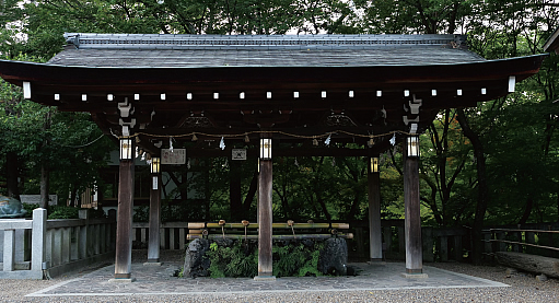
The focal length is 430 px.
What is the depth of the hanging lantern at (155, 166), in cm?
971.1
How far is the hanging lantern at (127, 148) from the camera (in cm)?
746.5
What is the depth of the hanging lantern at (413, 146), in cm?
759.0
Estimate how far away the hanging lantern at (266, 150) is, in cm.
750.8
